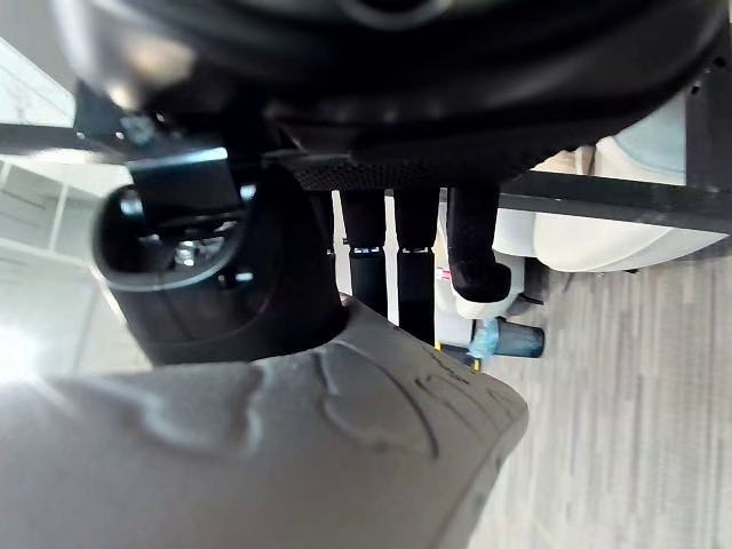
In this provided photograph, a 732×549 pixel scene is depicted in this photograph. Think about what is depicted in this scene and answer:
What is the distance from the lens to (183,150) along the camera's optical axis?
1.86 inches

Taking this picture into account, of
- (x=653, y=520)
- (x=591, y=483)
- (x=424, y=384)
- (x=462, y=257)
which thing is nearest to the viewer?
(x=424, y=384)

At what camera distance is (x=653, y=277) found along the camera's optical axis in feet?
3.495

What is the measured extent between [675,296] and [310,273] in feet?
4.117

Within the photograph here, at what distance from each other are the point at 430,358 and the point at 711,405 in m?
1.113

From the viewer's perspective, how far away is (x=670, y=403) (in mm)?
935

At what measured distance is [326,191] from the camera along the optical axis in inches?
4.18

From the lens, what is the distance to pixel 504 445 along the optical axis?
0.309 feet

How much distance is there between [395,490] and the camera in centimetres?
5.1

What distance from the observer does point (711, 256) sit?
0.870 metres

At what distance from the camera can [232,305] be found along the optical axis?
50 millimetres

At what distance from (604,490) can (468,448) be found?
1449mm

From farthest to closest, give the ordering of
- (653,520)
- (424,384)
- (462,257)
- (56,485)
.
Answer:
(653,520) → (462,257) → (424,384) → (56,485)

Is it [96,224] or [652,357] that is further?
[652,357]

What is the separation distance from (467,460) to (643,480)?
4.278 feet

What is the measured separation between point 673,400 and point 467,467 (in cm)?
120.8

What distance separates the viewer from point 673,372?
0.941 m

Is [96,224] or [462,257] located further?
[462,257]

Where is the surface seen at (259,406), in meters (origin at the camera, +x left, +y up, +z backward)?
(0.017, -0.018, -0.049)

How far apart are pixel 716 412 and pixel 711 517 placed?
0.238m

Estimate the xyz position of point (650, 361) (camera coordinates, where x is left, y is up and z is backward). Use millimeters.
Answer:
(-823, -249, -1028)

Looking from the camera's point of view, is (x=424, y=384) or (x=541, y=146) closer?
(x=541, y=146)

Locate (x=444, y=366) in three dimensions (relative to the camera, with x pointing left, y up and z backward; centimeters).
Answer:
(-1.9, -2.3, -9.2)
